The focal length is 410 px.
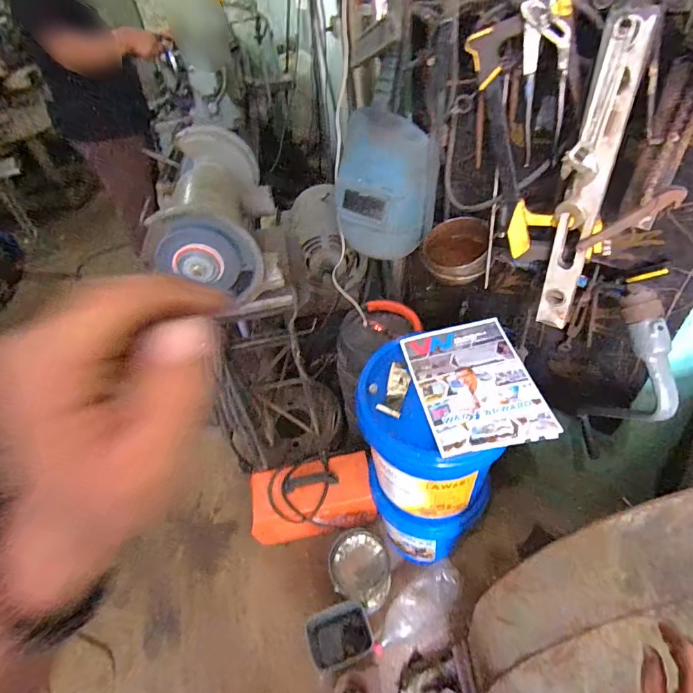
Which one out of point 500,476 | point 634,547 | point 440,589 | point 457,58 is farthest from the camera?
point 500,476

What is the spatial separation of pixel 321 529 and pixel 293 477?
0.179m

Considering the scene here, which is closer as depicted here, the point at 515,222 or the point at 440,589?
the point at 515,222

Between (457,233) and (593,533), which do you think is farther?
(457,233)

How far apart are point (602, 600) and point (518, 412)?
0.297 m

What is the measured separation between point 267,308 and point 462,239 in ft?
1.548

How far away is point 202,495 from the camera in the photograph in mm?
1637

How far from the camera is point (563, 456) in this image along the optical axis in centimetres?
121.2

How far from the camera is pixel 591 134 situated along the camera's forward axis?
1.872ft

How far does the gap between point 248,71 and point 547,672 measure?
2.608 meters

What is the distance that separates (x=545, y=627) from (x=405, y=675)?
2.258 ft

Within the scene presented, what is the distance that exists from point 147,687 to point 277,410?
0.938m

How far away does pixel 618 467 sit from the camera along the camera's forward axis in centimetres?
107.5

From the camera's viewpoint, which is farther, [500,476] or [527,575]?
[500,476]

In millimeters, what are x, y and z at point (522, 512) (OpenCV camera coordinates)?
(573, 539, 1322)

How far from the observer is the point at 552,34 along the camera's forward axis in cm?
55.6

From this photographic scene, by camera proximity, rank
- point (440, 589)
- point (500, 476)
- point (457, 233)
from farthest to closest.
1. point (500, 476)
2. point (440, 589)
3. point (457, 233)

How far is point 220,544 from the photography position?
147.8 cm

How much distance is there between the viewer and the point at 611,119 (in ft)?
1.875

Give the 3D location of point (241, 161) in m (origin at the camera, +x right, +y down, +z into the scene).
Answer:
(-0.261, -0.457, 1.007)

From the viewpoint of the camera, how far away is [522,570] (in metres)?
0.719

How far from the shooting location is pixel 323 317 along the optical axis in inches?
58.05

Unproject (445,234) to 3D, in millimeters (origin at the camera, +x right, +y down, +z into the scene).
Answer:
(225, -254, 925)
